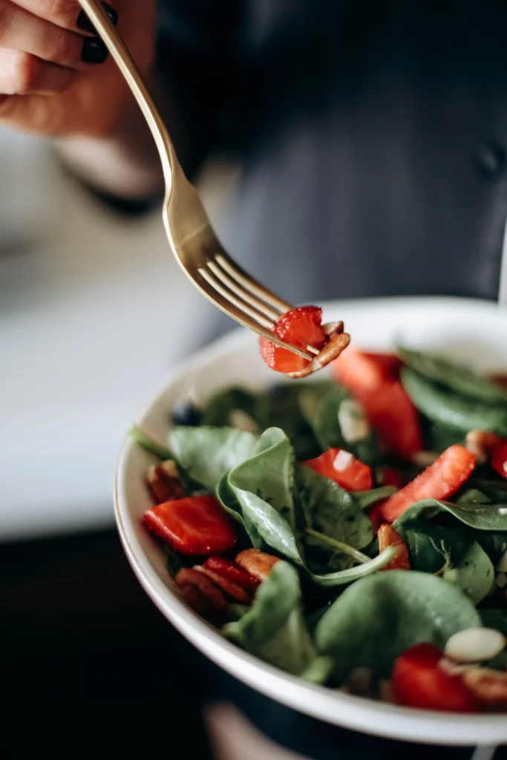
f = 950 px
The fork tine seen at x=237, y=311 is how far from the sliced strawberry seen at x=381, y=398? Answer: roughly 83 millimetres
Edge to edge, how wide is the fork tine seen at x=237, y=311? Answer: roughly 3 millimetres
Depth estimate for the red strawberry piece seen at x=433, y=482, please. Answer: roughly 260 millimetres
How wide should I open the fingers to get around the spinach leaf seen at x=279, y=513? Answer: roughly 25 millimetres
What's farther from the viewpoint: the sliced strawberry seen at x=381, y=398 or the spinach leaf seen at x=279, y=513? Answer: the sliced strawberry
